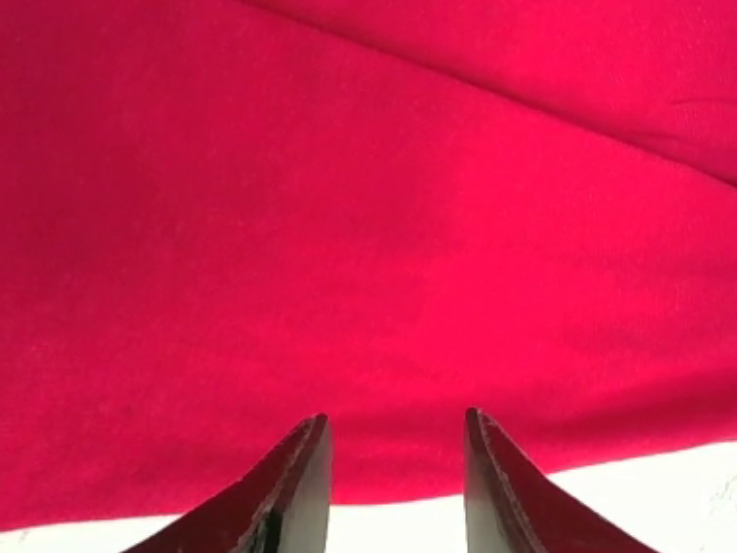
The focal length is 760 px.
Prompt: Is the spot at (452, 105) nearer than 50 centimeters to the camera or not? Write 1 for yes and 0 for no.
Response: 1

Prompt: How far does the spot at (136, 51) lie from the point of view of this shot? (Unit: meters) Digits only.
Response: 0.165

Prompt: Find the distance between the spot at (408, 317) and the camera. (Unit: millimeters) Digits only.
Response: 220

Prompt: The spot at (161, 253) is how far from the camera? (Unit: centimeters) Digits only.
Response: 18.2

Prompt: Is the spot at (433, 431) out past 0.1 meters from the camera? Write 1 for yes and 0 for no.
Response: 1

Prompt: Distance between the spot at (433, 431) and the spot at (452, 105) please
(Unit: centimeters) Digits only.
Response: 10.0

